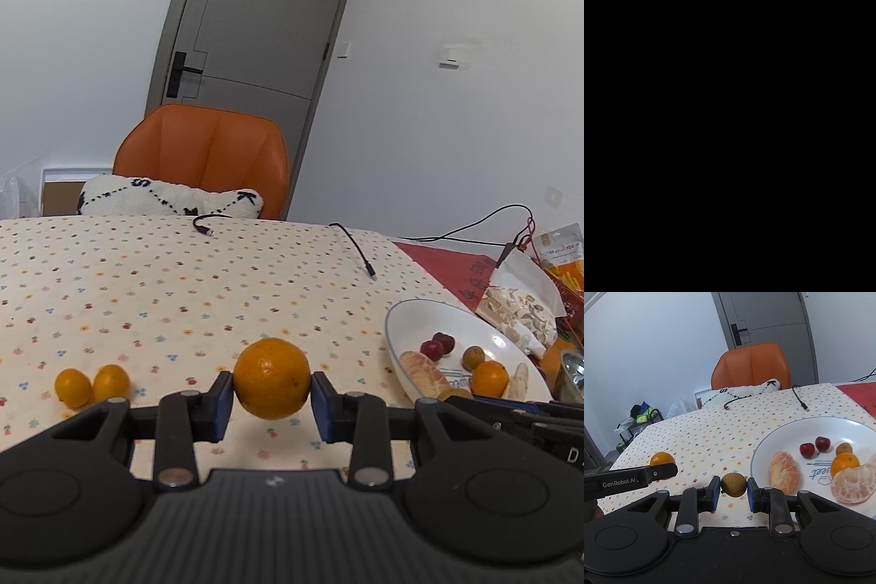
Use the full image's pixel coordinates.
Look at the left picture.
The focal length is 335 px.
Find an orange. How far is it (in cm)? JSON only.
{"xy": [271, 378], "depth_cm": 13.6}
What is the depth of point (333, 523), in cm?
4.7
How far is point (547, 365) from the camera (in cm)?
38.7
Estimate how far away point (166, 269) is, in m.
0.353
